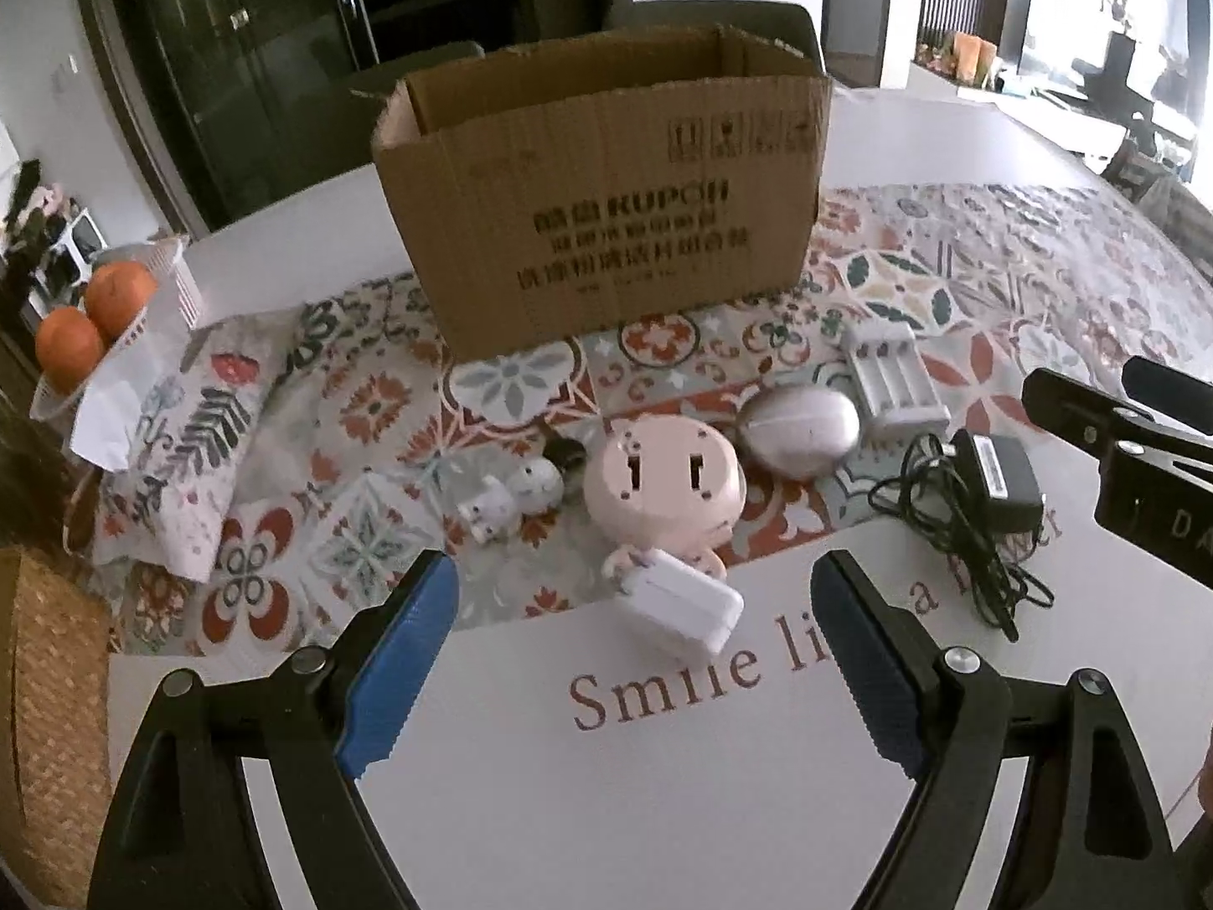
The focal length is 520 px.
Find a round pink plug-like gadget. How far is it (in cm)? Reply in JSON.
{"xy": [665, 483], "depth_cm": 21.1}
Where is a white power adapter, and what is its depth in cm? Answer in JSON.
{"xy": [674, 603], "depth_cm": 17.2}
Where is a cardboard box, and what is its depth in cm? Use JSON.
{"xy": [586, 183], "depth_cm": 22.5}
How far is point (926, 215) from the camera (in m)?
0.383
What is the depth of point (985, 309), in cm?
31.1
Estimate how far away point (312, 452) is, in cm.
27.6
